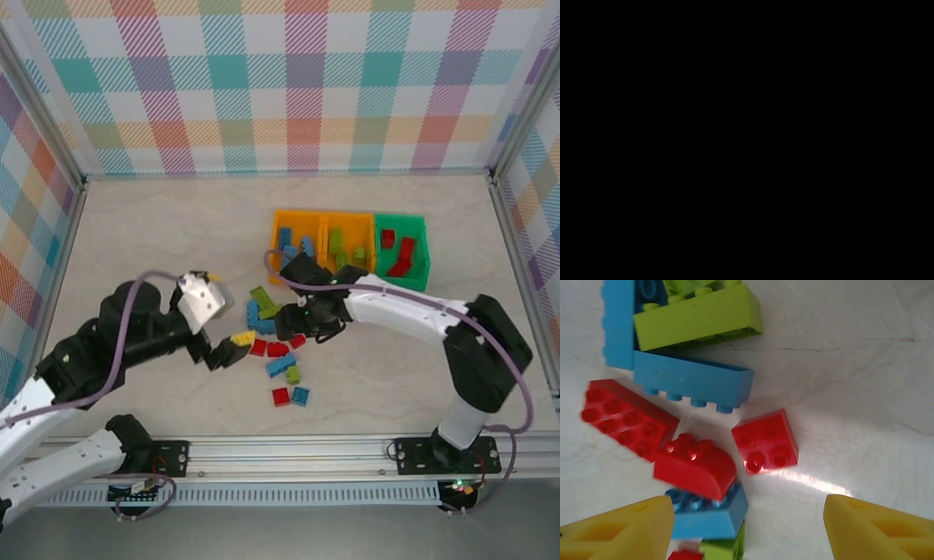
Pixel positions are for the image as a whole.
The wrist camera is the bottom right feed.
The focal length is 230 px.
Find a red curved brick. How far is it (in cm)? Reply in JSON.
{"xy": [694, 464], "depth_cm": 13.6}
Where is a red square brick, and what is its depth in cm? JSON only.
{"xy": [766, 440], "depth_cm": 13.3}
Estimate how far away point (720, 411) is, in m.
0.126
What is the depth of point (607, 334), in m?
0.129
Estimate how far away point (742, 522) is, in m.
0.166
